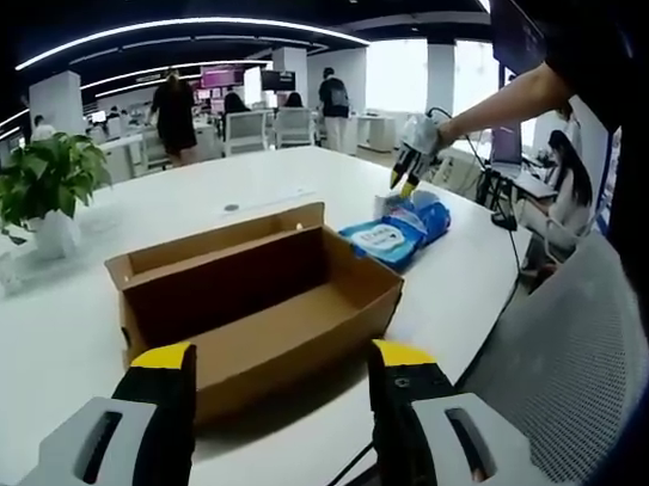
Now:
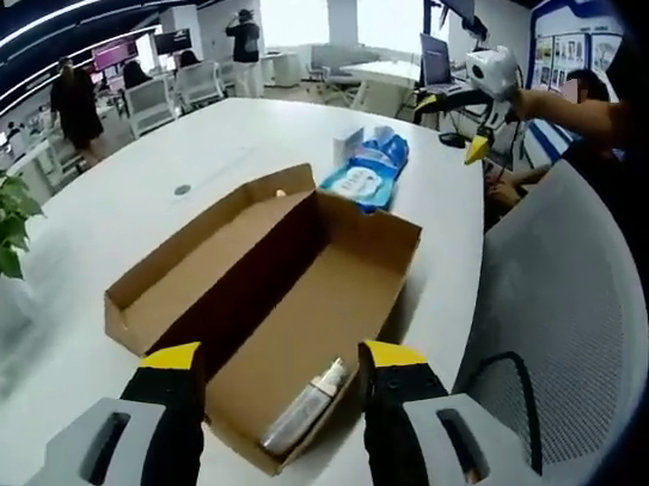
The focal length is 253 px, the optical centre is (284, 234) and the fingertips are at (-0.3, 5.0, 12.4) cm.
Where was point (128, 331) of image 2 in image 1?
[127, 281]
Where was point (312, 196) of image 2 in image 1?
[317, 231]
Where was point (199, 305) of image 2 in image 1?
[179, 277]
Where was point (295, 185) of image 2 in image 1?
[310, 221]
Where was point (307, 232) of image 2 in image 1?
[309, 264]
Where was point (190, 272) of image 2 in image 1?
[195, 260]
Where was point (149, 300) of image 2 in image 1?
[156, 271]
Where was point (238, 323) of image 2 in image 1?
[215, 311]
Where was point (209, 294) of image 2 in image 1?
[191, 273]
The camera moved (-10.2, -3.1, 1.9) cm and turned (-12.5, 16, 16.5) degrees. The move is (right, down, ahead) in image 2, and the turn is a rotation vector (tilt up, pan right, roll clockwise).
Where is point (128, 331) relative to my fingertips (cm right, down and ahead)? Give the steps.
Match in image 1: (127, 281)
Lens distortion: significant, but it mostly cancels in the depth
Corrected for the turn = (127, 281) rotated by (12.5, -16, -16.5) degrees = (34, 293)
Disparity in x = 34 − 128 = -94 px
Pixels from centre = 34 − 284 = -250 px
Depth = (focal length × move right − pixels from centre × move ahead) ÷ disparity = (253 × (-10.2) − (-250) × 1.9) ÷ (-94) = (-2580.6 − (-475)) ÷ (-94) = -2105.6 ÷ (-94) = 22.4 cm
Right of the camera ≈ -17.2 cm
Down from the camera ≈ 10.6 cm
Offset = (right, down, depth) − fingertips = (-17.2, 10.6, 22.4) − (-0.3, 5.0, 12.4) = (-16.9, 5.6, 10.0) cm
Is that point where the fingertips would close? no
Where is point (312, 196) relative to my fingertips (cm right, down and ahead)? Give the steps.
Match in image 1: (317, 231)
Lens distortion: small
Corrected for the turn = (317, 231) rotated by (12.5, -16, -16.5) degrees = (236, 176)
Disparity in x = 236 − 312 = -76 px
Pixels from centre = 236 − 284 = -48 px
Depth = (focal length × move right − pixels from centre × move ahead) ÷ disparity = (253 × (-10.2) − (-48) × 1.9) ÷ (-76) = (-2580.6 − (-91.2)) ÷ (-76) = -2489.4 ÷ (-76) = 32.8 cm
Right of the camera = (x − centre x) × depth ÷ focal length = (312 − 284) × 32.8 ÷ 253 = 3.6 cm
Down from the camera = (y − centre y) × depth ÷ focal length = (196 − 234) × 32.8 ÷ 253 = -4.9 cm
Offset = (right, down, depth) − fingertips = (3.6, -4.9, 32.8) − (-0.3, 5.0, 12.4) = (3.9, -9.9, 20.4) cm
Is that point where the fingertips would close? no
